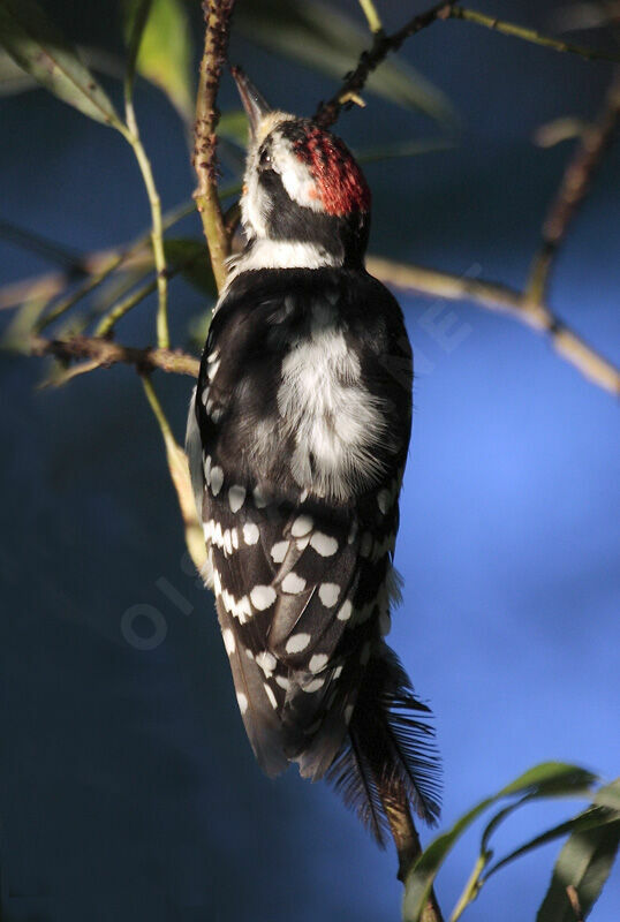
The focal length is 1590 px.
What's the range from the camera to the woodpecker @ (308, 478)? Measure in centimetres. Round it. Number only. Answer: 34
Which lies at the greater depth: the green leaf @ (558, 833) or the spot at (338, 440)? Answer: spot at (338, 440)
How far is the spot at (294, 403) from me, looking through this camera? Measure in centimetres. Round it. Number only. Answer: 35
Calculate the distance from the green leaf @ (558, 833) to the woodpecker @ (308, 478). Measure in centimetres. Round it. Number only. Answer: 9
Length of the straight line joining the spot at (331, 289) and the spot at (338, 440)? Measure in centimetres. Round it. Number only. Answer: 5
